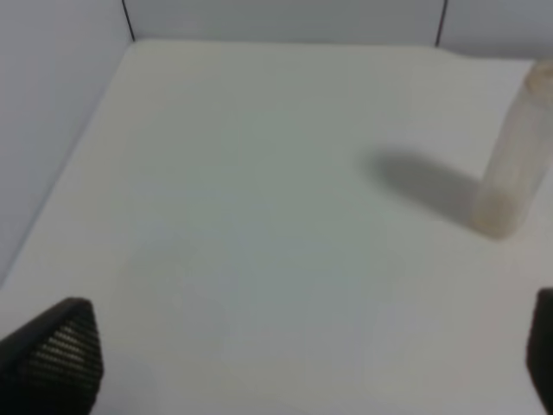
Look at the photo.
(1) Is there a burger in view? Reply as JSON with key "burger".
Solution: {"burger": "no"}
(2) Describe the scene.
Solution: A mostly empty, smooth white surface is seen from above, with grey panels behind it and to the left. A pale, translucent bottle-like object stands near the right edge and casts a soft shadow to its left. Dark gripper fingers show at the lower left and right edges.
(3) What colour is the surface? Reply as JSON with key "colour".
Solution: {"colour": "white"}
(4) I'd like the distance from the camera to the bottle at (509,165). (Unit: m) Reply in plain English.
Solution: The distance between the lens and the bottle at (509,165) is 0.381 m.
